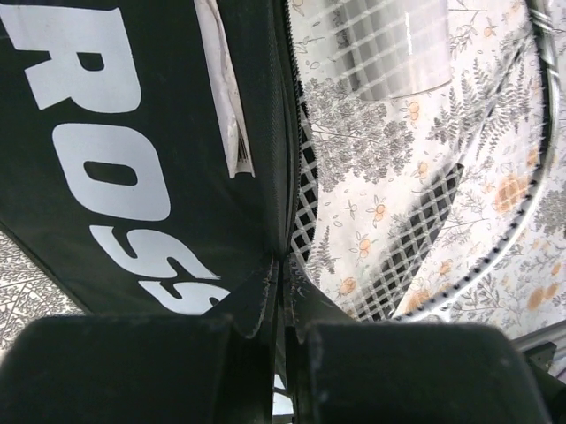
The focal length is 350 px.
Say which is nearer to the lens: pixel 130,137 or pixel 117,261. pixel 130,137
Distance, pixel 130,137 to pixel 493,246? 431 mm
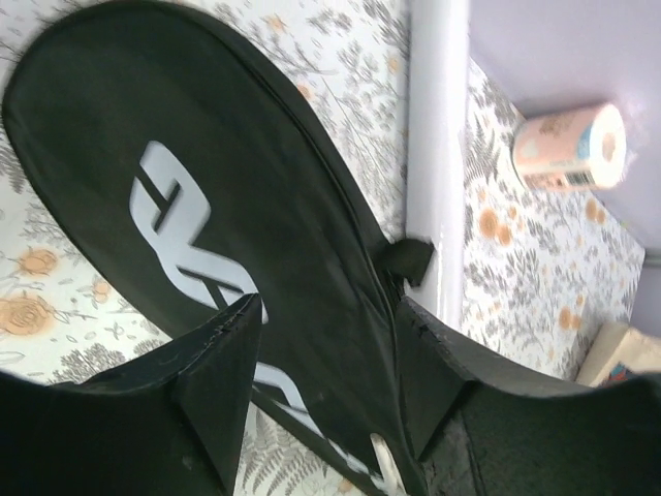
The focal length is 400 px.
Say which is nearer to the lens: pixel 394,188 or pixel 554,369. pixel 394,188
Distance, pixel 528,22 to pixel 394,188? 246 mm
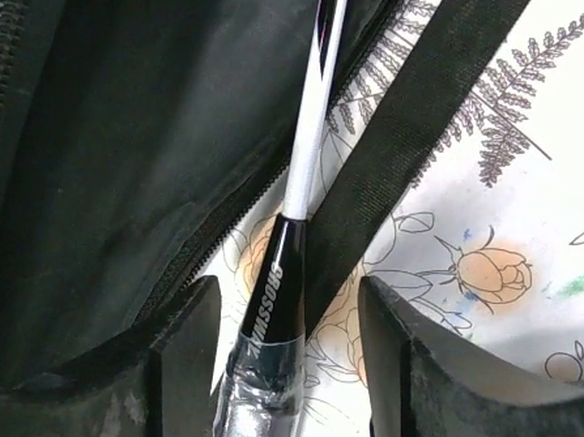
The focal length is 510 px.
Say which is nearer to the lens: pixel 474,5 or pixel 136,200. pixel 474,5
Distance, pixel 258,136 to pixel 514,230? 75 mm
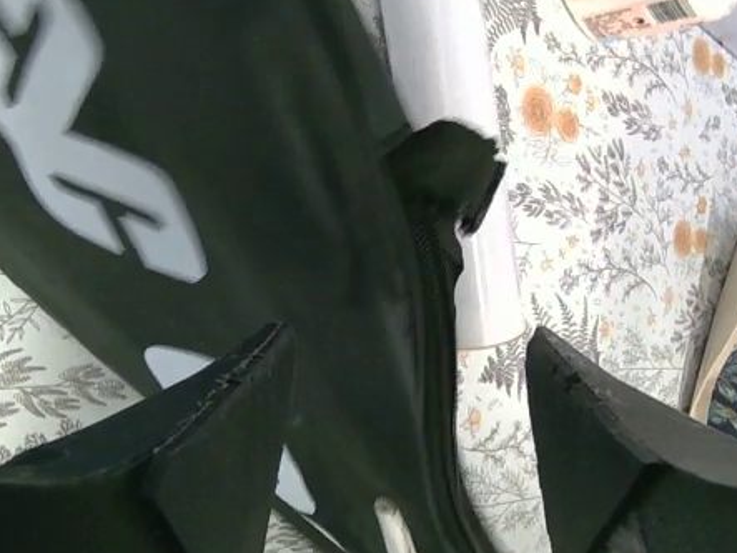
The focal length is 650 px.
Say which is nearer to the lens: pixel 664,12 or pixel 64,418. pixel 64,418
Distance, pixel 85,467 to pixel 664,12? 542 mm
